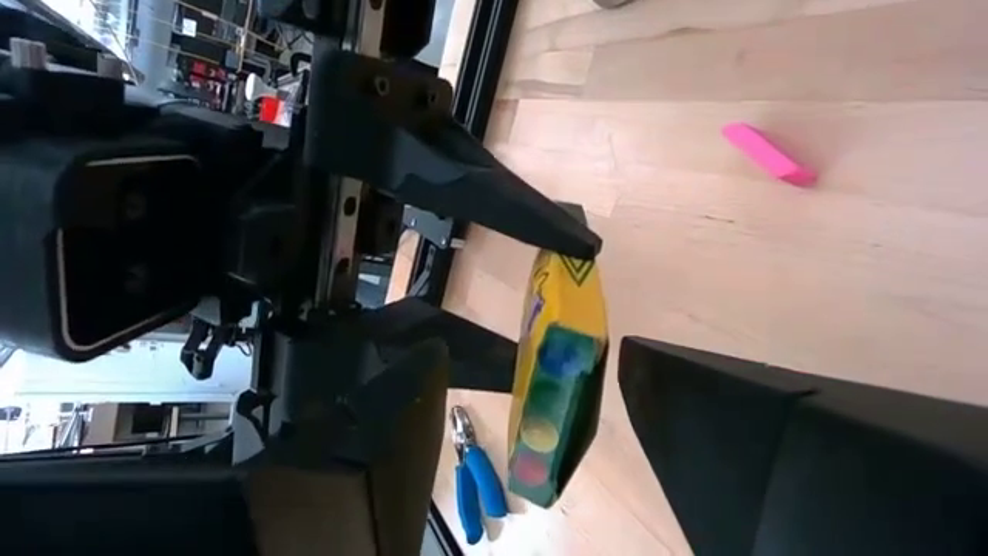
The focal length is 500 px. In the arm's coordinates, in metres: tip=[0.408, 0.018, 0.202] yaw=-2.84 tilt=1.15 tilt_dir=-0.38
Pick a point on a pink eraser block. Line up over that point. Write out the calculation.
Pink eraser block: at (743, 133)
Where the gripper would land: (946, 382)
Offset right in the image ≈ -0.060 m
Offset up in the image ≈ 0.141 m
Image right, in the arm's axes = (cos(yaw), sin(yaw)) = (cos(-2.84), sin(-2.84)) = (-0.955, -0.297)
Image up, in the arm's axes = (-sin(yaw), cos(yaw)) = (0.297, -0.955)
Move = offset right · image right + offset up · image up = -0.060 · (-0.955, -0.297) + 0.141 · (0.297, -0.955) = (0.099, -0.117) m
New position = tip + move = (0.408, 0.018) + (0.099, -0.117) = (0.507, -0.099) m
Length of the move = √(0.099² + (-0.117)²) = 0.153 m
Lined up to begin with (within 0.02 m)? 0.153 ≥ 0.02, so no
